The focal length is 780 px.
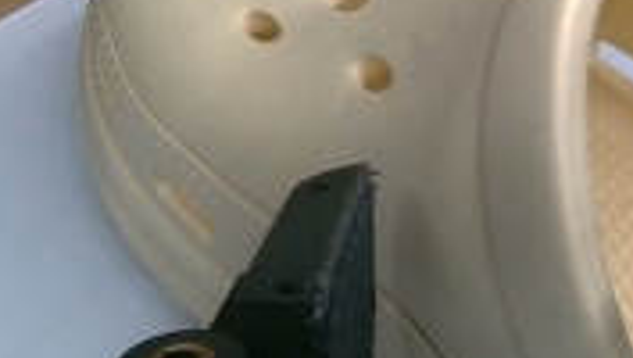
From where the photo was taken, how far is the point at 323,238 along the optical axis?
8.2 cm

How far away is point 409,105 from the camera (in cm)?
11.2

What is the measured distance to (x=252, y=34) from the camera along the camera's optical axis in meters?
0.147

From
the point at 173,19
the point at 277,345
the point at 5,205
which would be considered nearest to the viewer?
the point at 277,345

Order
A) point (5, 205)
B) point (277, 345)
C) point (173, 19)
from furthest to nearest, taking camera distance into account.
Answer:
point (5, 205), point (173, 19), point (277, 345)

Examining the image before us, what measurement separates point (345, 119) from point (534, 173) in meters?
0.041

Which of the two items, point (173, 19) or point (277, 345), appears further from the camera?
point (173, 19)

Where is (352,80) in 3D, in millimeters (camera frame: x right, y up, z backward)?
(6, 16, -124)

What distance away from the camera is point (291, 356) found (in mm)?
71

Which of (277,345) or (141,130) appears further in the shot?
(141,130)

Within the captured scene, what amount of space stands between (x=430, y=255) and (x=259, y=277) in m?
0.035

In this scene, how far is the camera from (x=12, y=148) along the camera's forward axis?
0.672ft

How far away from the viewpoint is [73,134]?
20.6 cm

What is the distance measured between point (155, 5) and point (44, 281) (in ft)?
0.235

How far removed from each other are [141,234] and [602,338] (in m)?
0.111

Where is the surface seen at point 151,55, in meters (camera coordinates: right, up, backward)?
(-0.029, 0.022, -0.147)

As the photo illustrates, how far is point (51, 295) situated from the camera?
18.3 centimetres

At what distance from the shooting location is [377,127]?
0.115 meters

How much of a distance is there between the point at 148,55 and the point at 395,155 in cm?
5.9

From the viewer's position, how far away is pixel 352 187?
9.3 centimetres

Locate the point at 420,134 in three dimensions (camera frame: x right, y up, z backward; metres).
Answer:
(0.015, 0.006, -0.108)

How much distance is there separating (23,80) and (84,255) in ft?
0.185
